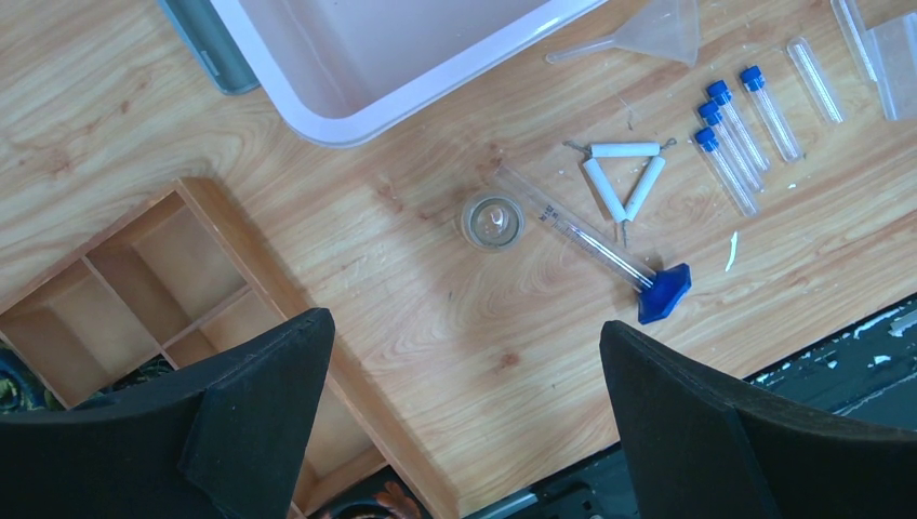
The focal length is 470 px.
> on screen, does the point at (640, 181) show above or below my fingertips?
The point at (640, 181) appears above the fingertips in the camera image.
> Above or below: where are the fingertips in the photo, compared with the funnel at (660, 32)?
The fingertips appear below the funnel at (660, 32) in the photo.
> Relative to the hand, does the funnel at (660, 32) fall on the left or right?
Should be right.
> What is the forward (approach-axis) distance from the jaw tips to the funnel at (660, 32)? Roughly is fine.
Close to 0.28 m.
